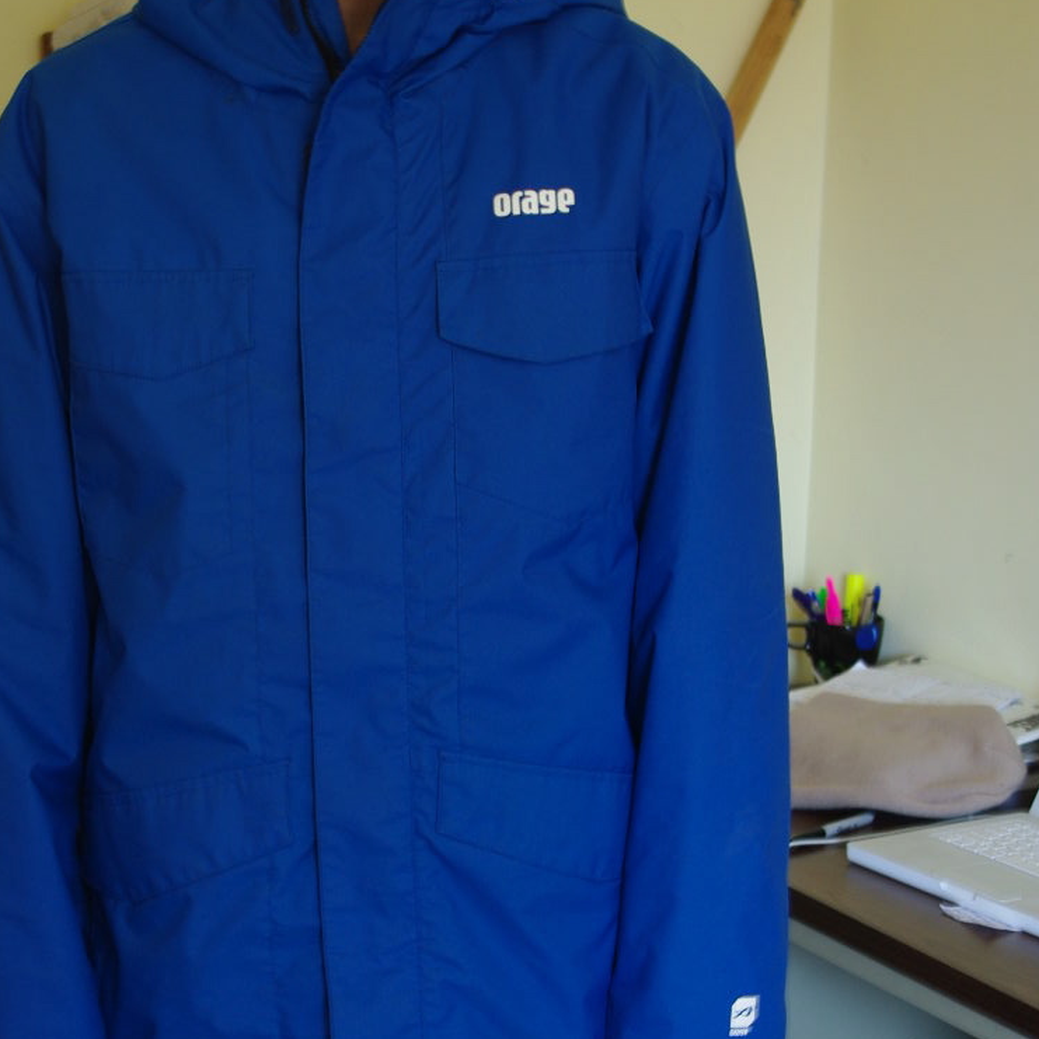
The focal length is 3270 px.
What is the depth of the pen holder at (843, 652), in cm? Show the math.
Edge pixels: (803, 642), (881, 642)
True span ≈ 8.7 cm
Apparent span = 881 − 803 = 78 px
Distance from the camera = focal length × true span / apparent span = 3270 × 8.7 / 78 = 364.7 cm
